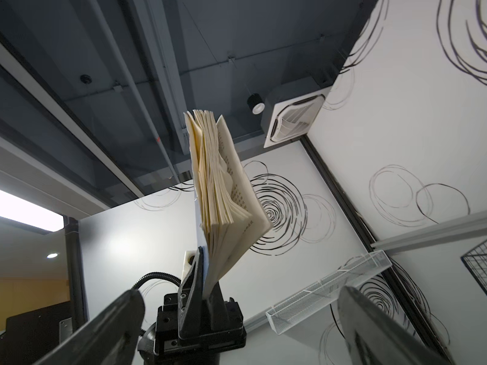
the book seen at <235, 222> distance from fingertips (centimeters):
7.9
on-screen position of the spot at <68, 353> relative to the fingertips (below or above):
below
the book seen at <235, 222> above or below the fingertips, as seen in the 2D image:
above
